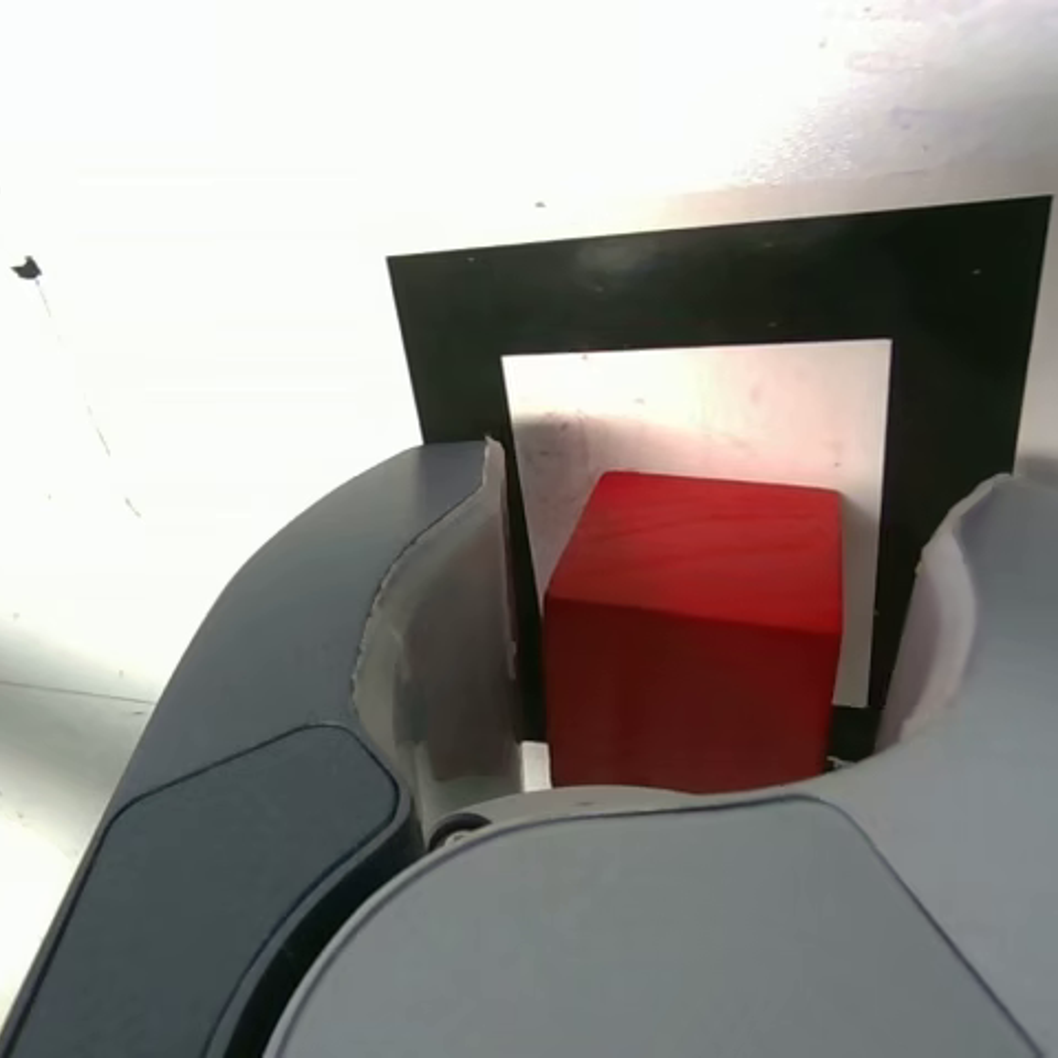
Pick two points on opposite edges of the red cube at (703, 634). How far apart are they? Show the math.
Real span ≈ 3.9 cm
Edge pixels: (545, 625), (838, 643)
Span in the image = √((838 − 545)² + (643 − 625)²) = 294 px
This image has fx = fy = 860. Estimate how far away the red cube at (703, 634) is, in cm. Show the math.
Depth = focal length × real span / span in the image = 860 × 3.9 / 294 = 11.4 cm
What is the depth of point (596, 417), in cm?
14.8
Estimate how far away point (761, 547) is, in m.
0.13
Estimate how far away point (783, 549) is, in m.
0.12
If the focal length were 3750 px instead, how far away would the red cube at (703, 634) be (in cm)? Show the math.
Depth = focal length × real span / span in the image = 3750 × 3.9 / 294 = 49.7 cm
